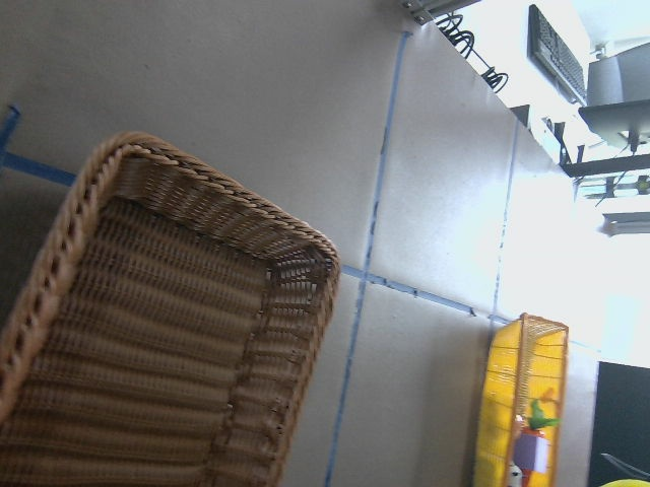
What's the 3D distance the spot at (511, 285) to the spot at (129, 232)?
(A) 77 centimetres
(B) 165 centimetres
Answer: (A)
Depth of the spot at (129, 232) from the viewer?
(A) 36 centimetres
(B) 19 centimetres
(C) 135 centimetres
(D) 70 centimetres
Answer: (A)
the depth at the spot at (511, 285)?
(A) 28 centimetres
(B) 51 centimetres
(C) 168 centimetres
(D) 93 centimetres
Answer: (D)
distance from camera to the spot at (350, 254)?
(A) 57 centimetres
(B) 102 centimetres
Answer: (A)
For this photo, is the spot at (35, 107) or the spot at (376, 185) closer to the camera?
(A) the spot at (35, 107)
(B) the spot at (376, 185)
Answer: (A)
